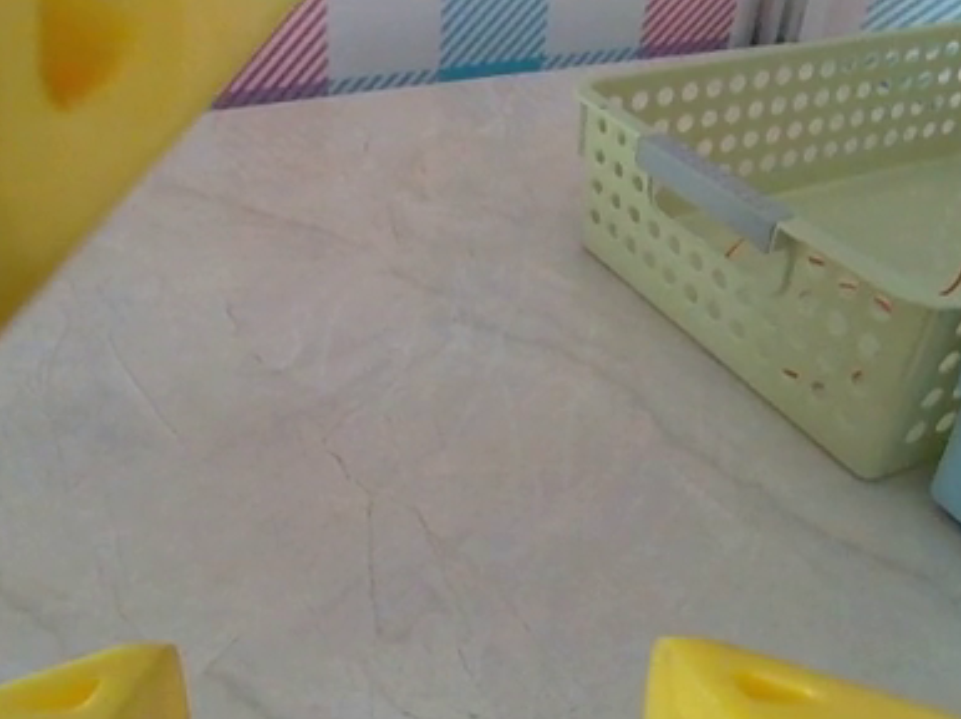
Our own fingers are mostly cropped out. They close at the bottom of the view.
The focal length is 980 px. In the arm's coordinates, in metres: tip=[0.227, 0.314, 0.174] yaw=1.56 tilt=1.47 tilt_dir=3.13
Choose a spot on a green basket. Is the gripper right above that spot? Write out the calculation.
Green basket: at (785, 259)
Spot straight below the gripper: below the image
Offset right in the image ≈ 0.136 m
Offset up in the image ≈ 0.244 m
Image right, in the arm's axes = (cos(yaw), sin(yaw)) = (cos(1.56), sin(1.56)) = (0.011, 1.000)
Image up, in the arm's axes = (-sin(yaw), cos(yaw)) = (-1.000, 0.011)
Move = offset right × image right + offset up × image up = 0.136 × (0.011, 1.000) + 0.244 × (-1.000, 0.011) = (-0.243, 0.139) m
Goal = tip + move = (0.227, 0.314) + (-0.243, 0.139) = (-0.016, 0.453) m
Length of the move = √((-0.243)² + 0.139²) = 0.280 m
Lined up (within 0.02 m)? 0.280 ≥ 0.02, so no
